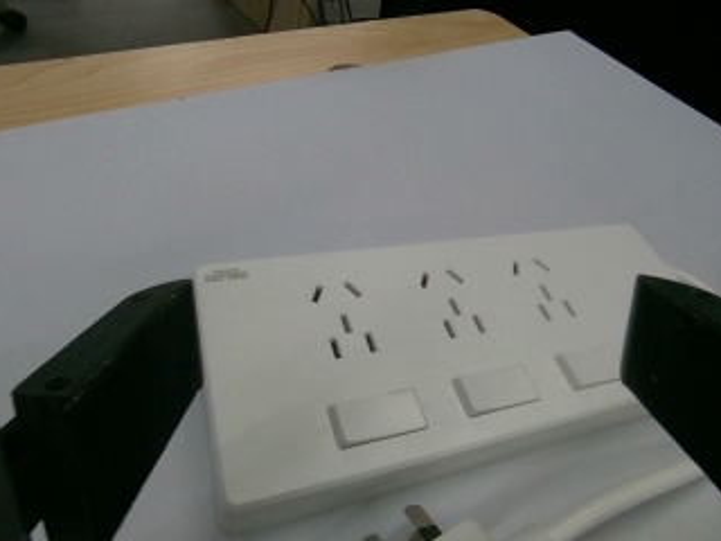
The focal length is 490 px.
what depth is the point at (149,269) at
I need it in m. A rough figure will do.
The depth is 0.20m.
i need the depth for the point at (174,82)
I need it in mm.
Close to 322mm.
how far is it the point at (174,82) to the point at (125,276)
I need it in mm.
181mm or so.
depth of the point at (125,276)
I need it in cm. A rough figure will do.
That's 20cm.
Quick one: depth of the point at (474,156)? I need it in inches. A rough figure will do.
The depth is 12in.
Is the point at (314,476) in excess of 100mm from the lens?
Yes.
